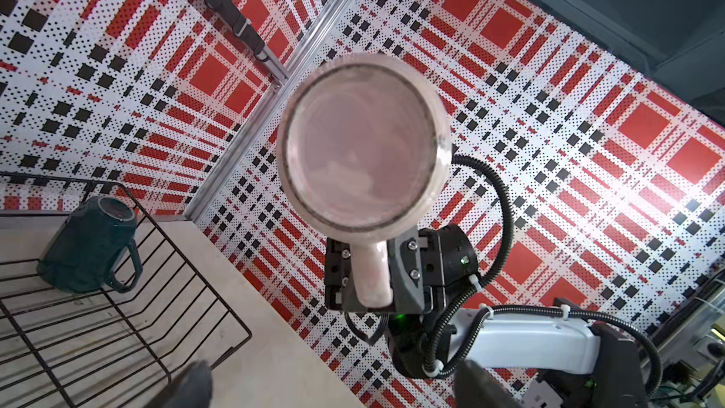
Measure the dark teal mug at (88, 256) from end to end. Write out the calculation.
Real span ≈ 12.6 cm
Endpoints: (86, 200), (90, 292)
Apparent span = sqrt((90 - 86)^2 + (292 - 200)^2) = 92 px
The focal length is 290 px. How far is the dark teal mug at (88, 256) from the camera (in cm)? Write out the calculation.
Depth = focal length * real span / apparent span = 290 * 12.6 / 92 = 39.7 cm
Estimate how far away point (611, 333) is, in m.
0.33
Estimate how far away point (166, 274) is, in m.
0.58
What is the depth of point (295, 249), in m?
0.81
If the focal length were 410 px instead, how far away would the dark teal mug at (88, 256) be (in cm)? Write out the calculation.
Depth = focal length * real span / apparent span = 410 * 12.6 / 92 = 56.2 cm
